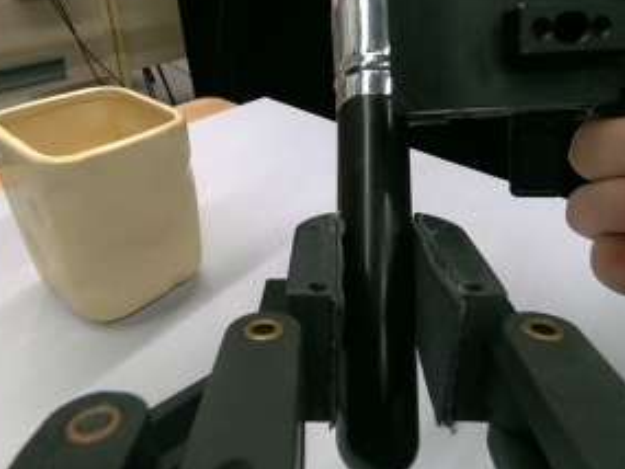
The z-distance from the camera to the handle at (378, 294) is 8.8 cm.
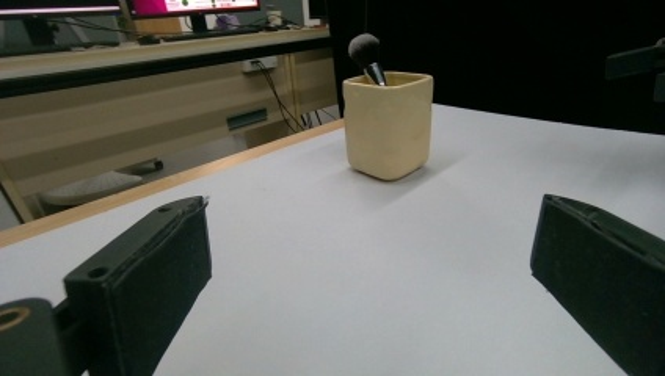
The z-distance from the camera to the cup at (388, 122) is 36.0 cm.
